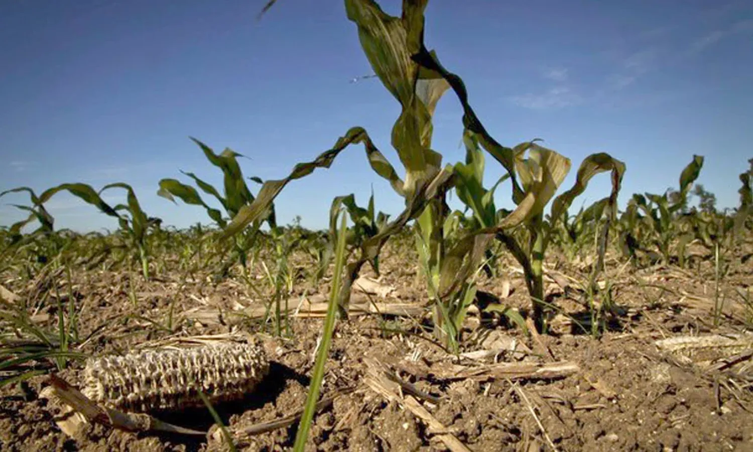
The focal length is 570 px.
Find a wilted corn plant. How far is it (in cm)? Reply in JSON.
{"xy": [227, 201], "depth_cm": 106.1}
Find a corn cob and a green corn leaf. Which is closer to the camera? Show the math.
Corn cob: at (174, 376), depth ≈ 45.9 cm
Green corn leaf: at (308, 170), depth ≈ 60.8 cm
Compare the depths: 45.9 < 60.8
Closer to the camera: corn cob
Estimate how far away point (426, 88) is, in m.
0.667
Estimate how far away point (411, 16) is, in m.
0.527
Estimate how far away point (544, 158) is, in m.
0.601
